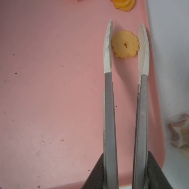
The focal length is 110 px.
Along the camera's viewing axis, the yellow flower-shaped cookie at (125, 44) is 157 millimetres out.
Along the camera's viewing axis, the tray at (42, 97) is 161 millimetres out.
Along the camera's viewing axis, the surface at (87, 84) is 157 millimetres out.
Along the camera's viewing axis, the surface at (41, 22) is 179 millimetres out.
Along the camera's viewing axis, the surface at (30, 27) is 179 millimetres out.
